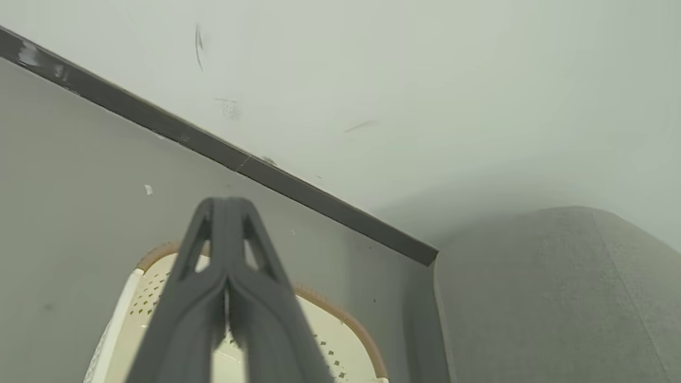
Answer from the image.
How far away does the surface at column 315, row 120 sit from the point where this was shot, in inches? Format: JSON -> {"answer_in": 27.0}
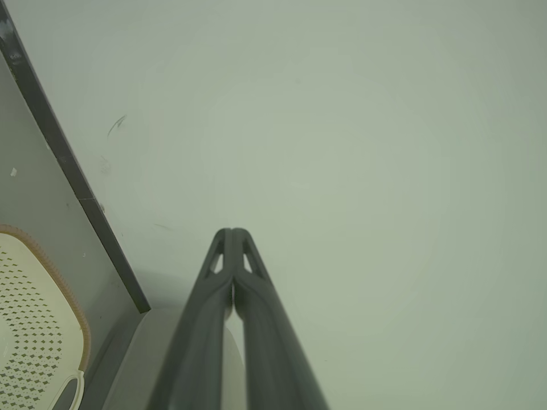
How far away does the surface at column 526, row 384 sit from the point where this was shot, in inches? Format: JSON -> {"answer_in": 37.0}
